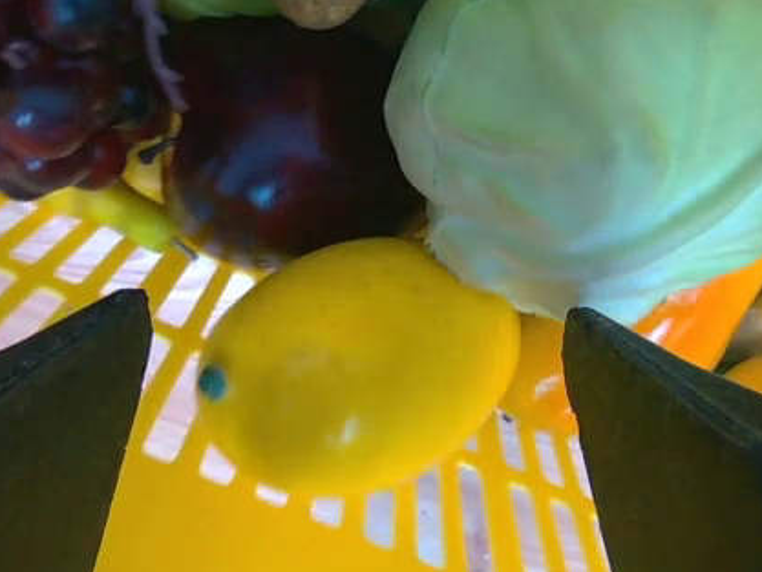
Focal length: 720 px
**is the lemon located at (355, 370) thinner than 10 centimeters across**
yes

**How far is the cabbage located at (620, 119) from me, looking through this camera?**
around 12.4 centimeters

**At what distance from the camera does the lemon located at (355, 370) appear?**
around 14.2 centimeters

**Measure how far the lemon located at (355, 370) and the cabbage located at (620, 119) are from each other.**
around 6.9 centimeters

